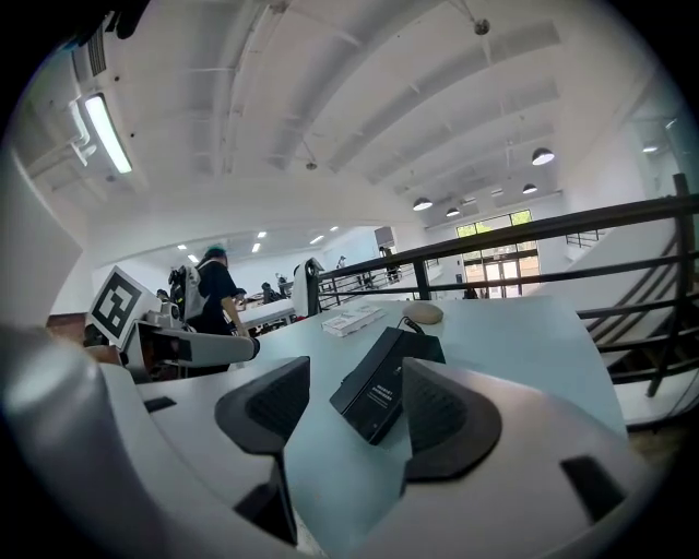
### Please report the distance between the lens and the telephone at 382,385. Roughly is fine.
approx. 9 inches

### Please report the distance between the lens and the surface at 400,130. Roughly is fine.
approx. 112 inches

### Please report the distance between the lens and the surface at 364,364. Roughly is fine.
approx. 12 inches

### Please report the distance between the lens and the surface at 454,335. Roughly is fine.
approx. 16 inches

